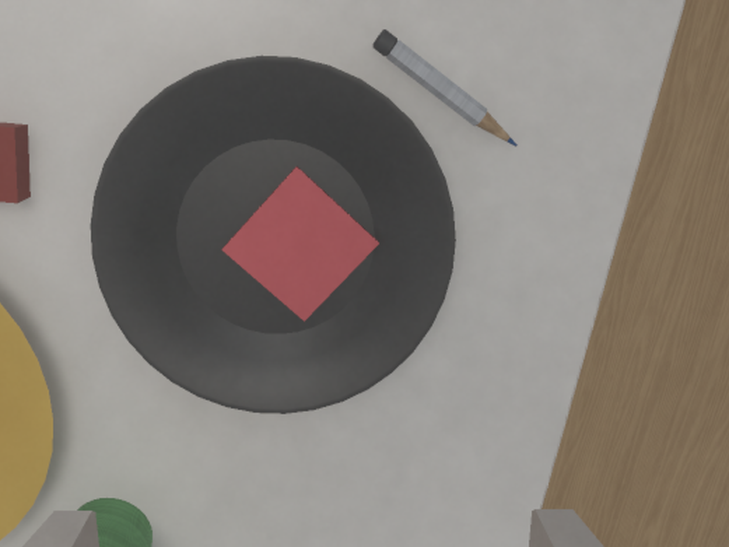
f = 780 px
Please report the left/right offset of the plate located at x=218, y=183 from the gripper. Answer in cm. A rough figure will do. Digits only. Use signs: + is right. -5
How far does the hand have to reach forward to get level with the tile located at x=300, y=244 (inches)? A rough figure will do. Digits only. 11
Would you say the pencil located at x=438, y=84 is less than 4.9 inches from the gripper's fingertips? no
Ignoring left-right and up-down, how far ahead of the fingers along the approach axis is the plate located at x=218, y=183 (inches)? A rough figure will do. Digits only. 11
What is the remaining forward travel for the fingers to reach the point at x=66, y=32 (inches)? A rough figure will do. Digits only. 11
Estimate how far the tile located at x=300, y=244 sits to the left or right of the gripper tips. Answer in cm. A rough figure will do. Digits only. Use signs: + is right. -1
